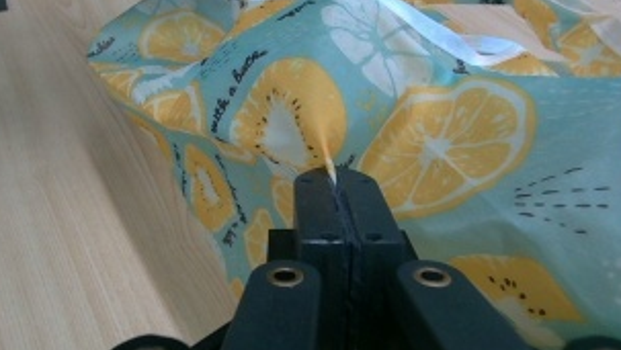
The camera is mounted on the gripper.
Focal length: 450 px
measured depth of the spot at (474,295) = 6.6 cm.
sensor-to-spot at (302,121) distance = 12.3 cm.
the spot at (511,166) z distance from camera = 10.6 cm.
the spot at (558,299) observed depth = 9.3 cm.
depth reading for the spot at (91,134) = 30.1 cm.
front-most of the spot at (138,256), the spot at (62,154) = The spot at (138,256).
